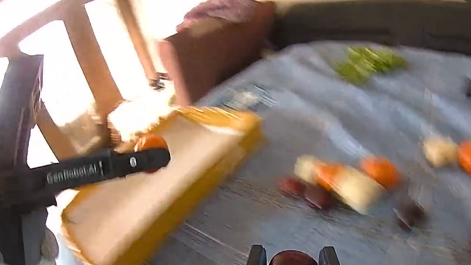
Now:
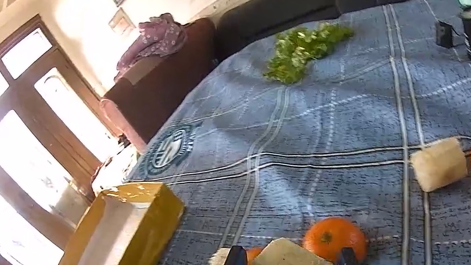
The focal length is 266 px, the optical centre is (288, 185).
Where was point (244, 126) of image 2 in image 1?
[317, 98]
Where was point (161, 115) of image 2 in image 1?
[207, 73]
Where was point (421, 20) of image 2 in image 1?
[455, 71]
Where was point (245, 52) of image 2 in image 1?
[315, 47]
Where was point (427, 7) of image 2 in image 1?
[463, 63]
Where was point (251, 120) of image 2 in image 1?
[322, 96]
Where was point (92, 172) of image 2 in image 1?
[112, 104]
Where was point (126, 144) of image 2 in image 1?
[160, 88]
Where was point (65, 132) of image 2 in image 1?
[102, 58]
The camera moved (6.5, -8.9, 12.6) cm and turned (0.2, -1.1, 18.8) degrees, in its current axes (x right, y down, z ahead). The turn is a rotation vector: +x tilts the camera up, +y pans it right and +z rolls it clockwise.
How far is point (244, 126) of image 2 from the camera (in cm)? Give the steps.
Same point in image 1: (317, 98)
Lens distortion: small
With the camera's turn undone = (317, 98) rotated by (-0.2, 1.1, -18.8) degrees = (293, 93)
Disparity in x = 293 - 244 = 49 px
Pixels from centre = 293 - 288 = 5 px
Depth = (focal length * move right - pixels from centre * move ahead) / disparity = (266 * 6.5 - 5 * 12.6) / 49 = (1729 - 63) / 49 = 1666 / 49 = 34.0 cm
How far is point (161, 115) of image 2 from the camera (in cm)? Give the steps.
Same point in image 1: (207, 73)
Lens distortion: too large to triangulate
Estimated depth ~ 135.5 cm
